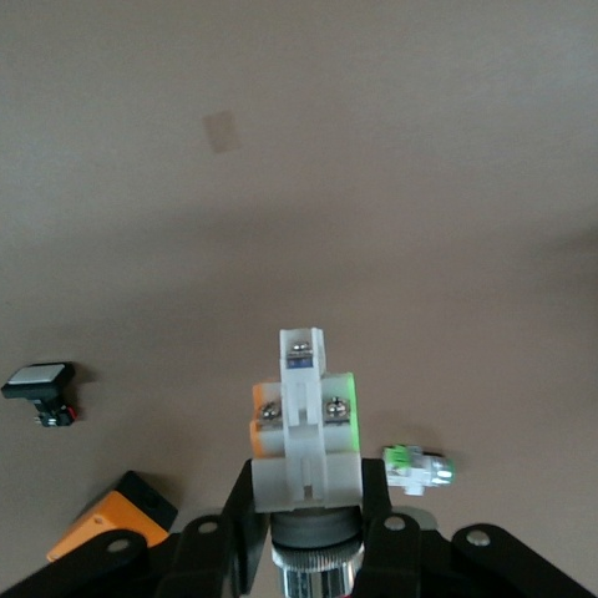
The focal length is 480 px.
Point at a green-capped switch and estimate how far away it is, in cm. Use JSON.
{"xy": [417, 470], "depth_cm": 44.1}
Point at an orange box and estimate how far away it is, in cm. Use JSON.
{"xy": [113, 516], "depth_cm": 44.0}
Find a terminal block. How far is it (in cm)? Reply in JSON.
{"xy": [303, 424], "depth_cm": 13.9}
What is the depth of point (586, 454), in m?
0.473
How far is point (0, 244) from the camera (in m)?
0.417
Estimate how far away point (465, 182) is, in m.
0.394
